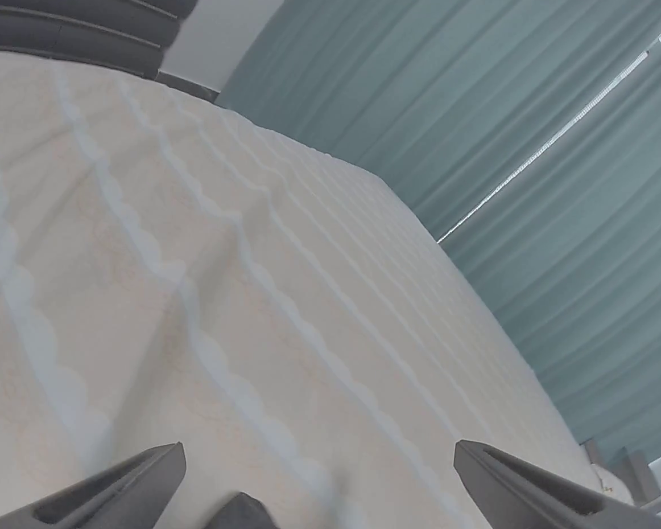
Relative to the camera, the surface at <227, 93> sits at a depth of 187 cm.
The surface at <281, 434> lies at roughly 13 cm from the camera.
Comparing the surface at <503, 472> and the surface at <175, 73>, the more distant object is the surface at <175, 73>.
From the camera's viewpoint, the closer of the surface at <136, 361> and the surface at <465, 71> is the surface at <136, 361>.
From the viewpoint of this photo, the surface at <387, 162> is 145 cm away.
